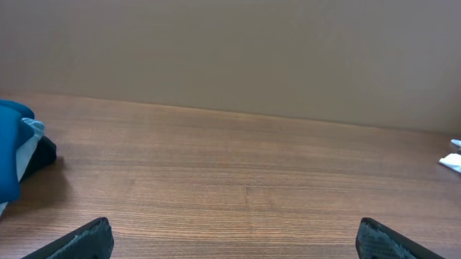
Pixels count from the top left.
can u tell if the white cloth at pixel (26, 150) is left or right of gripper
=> left
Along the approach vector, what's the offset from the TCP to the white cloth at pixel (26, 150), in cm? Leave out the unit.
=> 18.7
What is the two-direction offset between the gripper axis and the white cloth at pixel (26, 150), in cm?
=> 24.7 to the left / 6.8 down
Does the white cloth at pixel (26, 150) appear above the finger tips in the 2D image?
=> yes
